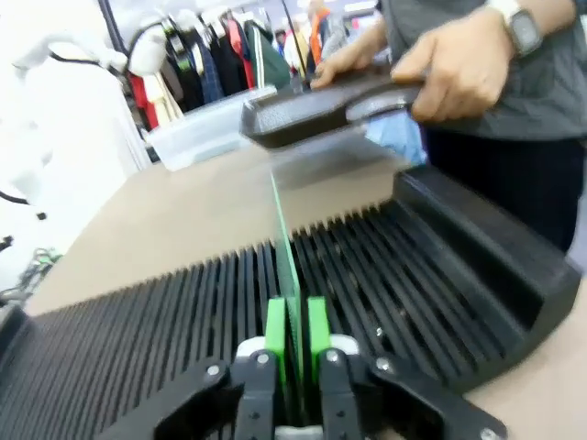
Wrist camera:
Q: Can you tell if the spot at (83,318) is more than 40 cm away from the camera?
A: Nope.
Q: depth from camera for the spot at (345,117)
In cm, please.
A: 31.4 cm.
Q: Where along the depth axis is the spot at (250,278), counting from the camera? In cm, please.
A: 24.2 cm.
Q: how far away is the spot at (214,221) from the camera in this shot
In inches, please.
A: 15.8 in.
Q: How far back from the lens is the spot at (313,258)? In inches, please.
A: 9.8 in.
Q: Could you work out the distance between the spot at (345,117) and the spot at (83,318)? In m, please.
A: 0.315 m.
